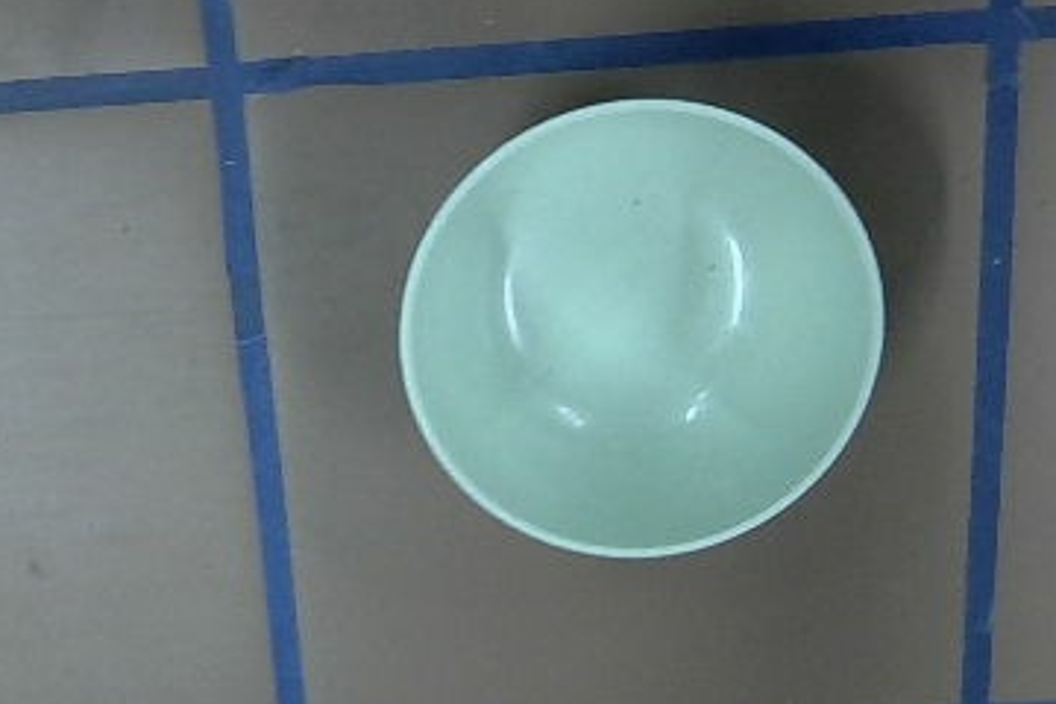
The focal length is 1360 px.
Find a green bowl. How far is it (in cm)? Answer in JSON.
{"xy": [646, 300], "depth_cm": 43.0}
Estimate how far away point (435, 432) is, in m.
0.39
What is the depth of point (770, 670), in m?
0.47
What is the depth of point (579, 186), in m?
0.42
